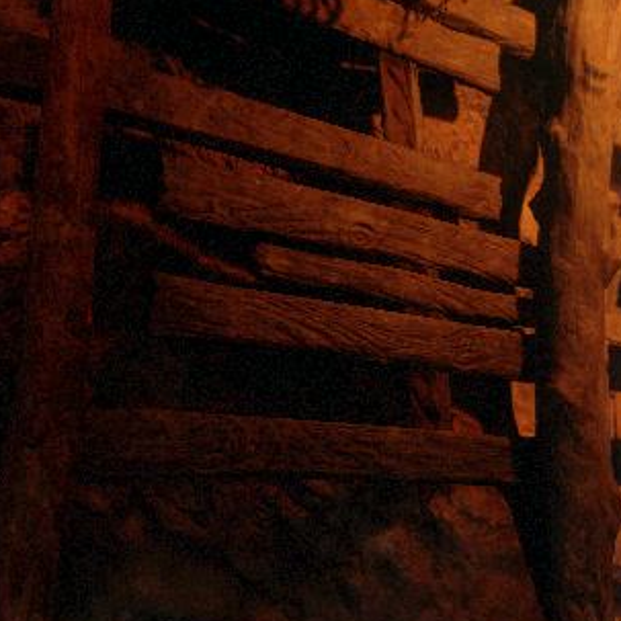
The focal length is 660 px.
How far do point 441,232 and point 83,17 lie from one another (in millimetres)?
1868

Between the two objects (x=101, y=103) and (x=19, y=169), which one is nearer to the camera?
(x=101, y=103)

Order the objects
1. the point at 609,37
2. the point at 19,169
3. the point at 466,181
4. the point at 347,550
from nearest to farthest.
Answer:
the point at 19,169 < the point at 347,550 < the point at 466,181 < the point at 609,37

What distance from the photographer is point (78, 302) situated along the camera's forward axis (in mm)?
2143

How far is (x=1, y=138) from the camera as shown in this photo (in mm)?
2629

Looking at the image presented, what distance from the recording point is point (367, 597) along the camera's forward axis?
10.00 ft

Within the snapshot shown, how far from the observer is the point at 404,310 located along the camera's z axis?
3.24m

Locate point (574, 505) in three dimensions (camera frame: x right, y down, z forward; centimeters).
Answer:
(126, 95, 321)

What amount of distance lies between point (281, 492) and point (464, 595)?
966mm

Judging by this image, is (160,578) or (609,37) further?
(609,37)

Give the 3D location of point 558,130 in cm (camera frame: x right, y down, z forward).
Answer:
(125, -91, 355)

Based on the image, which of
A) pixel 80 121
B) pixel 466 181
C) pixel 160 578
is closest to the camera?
pixel 80 121

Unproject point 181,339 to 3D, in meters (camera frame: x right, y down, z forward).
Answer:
(-0.52, 0.12, 2.55)

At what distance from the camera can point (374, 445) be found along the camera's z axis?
9.59ft

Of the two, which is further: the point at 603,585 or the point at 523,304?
the point at 523,304

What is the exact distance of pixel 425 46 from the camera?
3.40m

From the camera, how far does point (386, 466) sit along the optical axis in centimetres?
294

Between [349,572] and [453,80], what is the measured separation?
2720mm

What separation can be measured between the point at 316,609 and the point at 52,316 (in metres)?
1.94

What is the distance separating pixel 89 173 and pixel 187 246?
87 cm

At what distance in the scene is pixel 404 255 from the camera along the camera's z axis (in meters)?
3.18

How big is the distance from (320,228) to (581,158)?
59.3 inches

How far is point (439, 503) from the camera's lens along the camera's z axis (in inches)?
125
